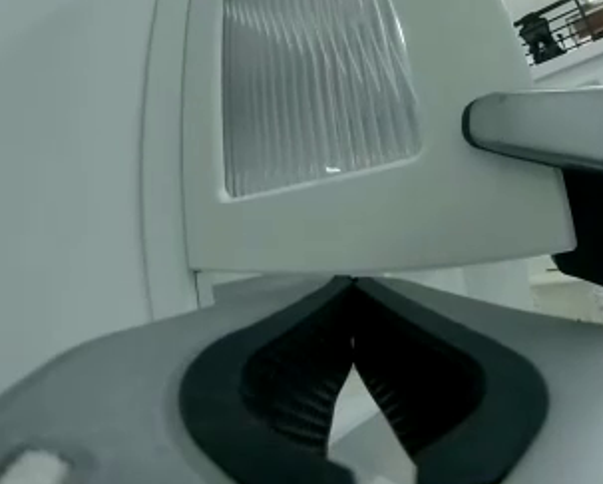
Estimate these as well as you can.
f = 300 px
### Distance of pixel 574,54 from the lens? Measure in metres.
2.256 m.

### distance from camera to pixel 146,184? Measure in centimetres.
46.5 cm.

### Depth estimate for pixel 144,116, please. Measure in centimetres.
47.8 cm.

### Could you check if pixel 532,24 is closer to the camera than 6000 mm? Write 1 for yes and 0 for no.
1

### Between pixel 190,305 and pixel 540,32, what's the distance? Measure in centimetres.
531.3 cm.

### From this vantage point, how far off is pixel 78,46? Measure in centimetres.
39.6 cm.

